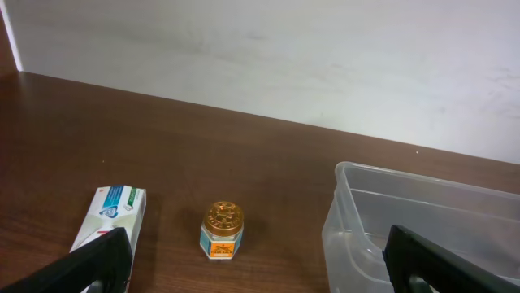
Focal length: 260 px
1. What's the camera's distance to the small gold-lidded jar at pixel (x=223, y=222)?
~256 millimetres
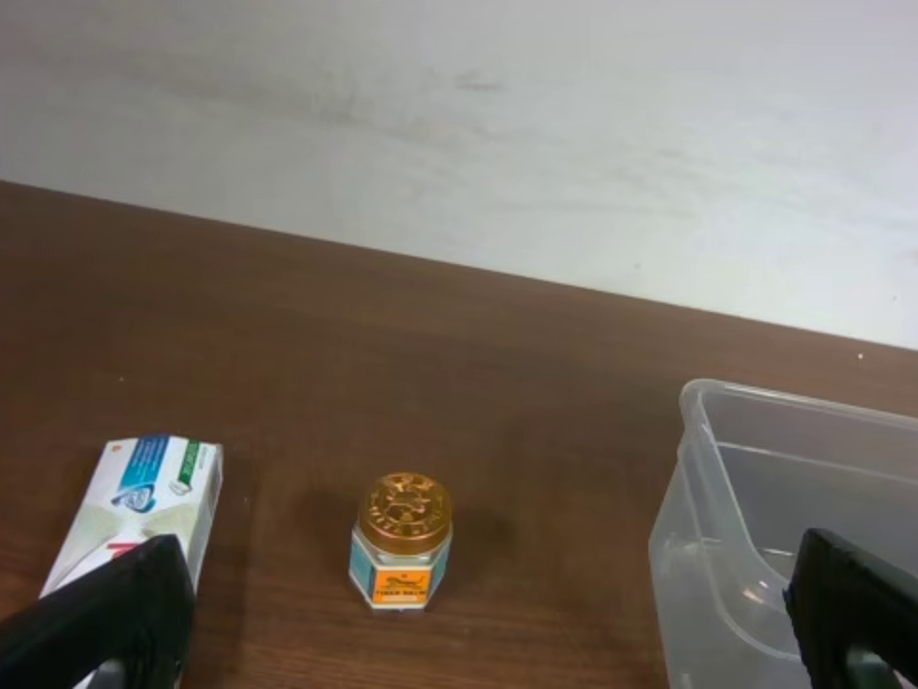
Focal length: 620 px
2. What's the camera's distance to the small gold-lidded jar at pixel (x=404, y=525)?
~255 millimetres
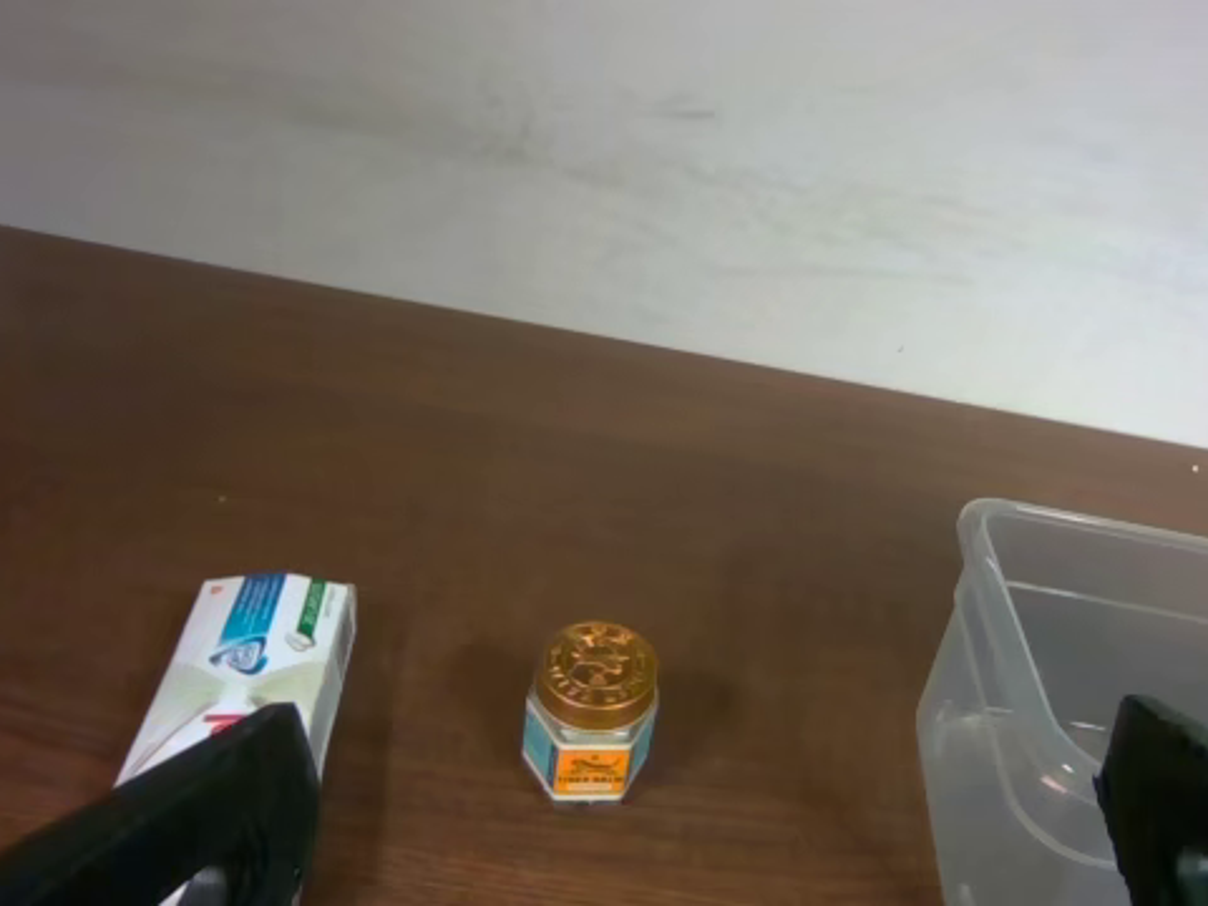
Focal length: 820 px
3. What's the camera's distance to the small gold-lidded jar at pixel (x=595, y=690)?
~255 millimetres
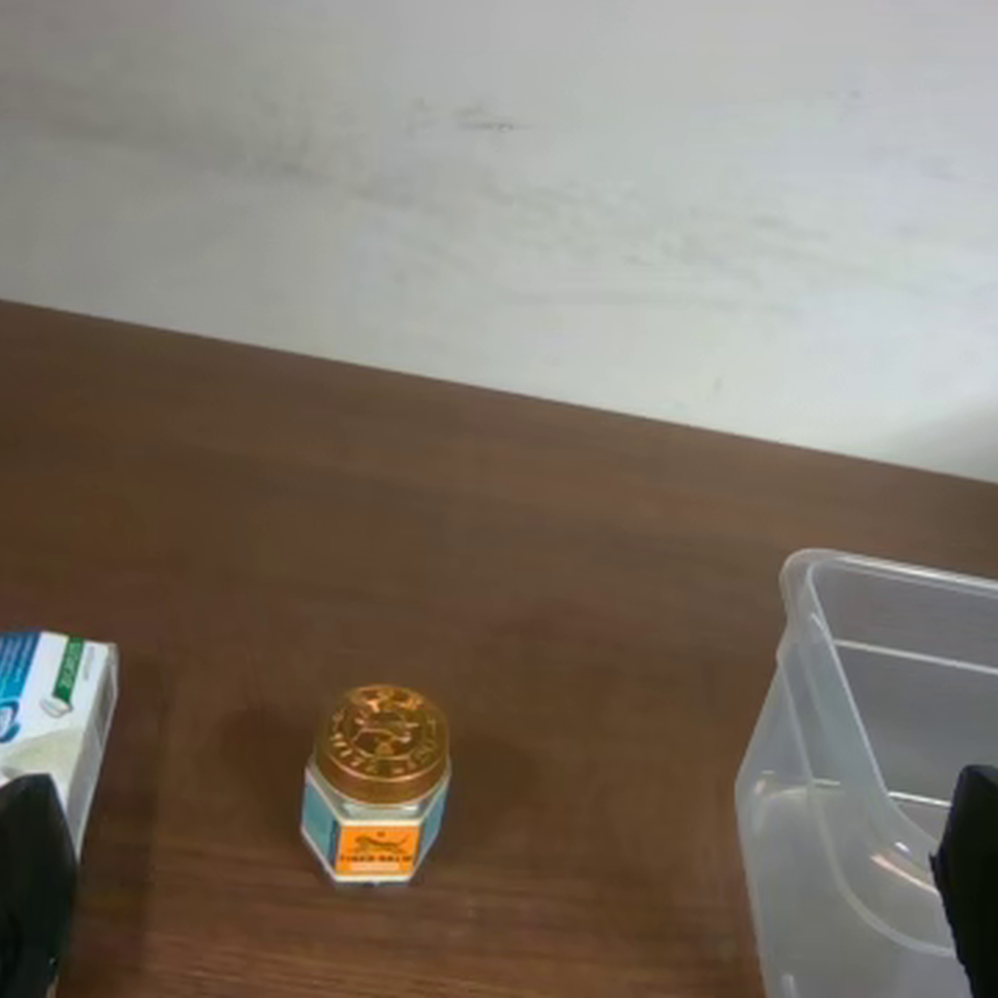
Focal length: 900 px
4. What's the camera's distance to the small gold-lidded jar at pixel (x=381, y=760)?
~255 millimetres
